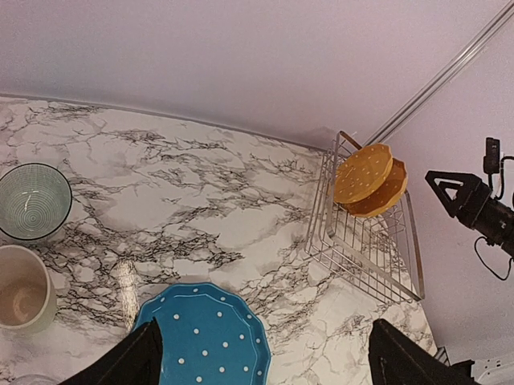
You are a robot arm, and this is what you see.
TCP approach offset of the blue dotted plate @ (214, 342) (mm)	155
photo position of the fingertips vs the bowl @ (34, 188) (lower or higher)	lower
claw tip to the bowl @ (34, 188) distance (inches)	15.4
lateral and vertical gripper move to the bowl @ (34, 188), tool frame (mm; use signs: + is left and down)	329, 25
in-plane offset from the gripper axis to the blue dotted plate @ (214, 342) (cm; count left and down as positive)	6.6, 23.0
